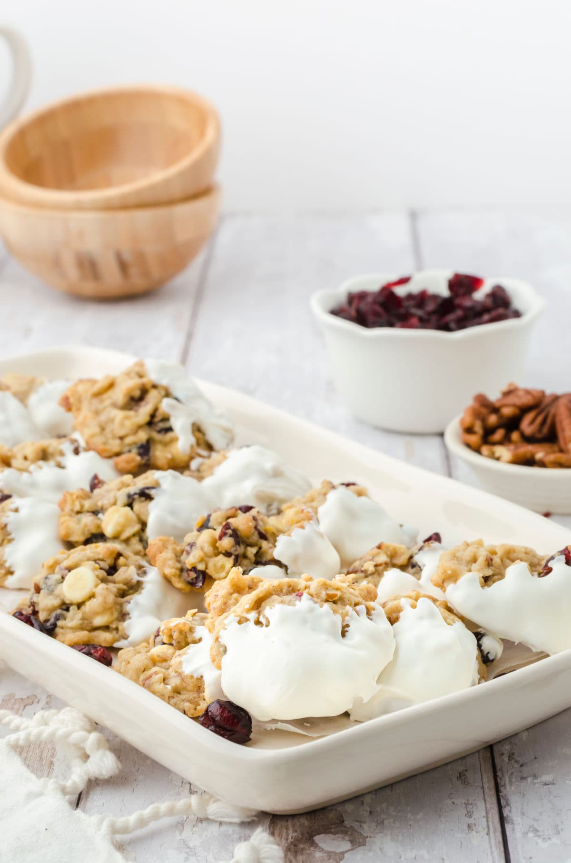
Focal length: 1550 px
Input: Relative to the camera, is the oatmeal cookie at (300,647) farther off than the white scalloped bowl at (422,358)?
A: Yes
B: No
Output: B
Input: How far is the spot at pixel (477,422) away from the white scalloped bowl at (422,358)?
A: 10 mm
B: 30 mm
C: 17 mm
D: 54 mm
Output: D
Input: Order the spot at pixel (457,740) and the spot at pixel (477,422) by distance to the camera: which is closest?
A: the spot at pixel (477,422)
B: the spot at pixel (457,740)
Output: B
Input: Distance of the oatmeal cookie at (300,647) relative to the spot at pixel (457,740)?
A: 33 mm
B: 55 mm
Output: B
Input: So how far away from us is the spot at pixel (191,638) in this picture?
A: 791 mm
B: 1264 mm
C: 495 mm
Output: C
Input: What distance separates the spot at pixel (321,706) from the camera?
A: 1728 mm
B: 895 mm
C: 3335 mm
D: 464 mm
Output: D
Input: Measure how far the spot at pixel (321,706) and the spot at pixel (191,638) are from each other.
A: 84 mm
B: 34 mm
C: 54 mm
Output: C
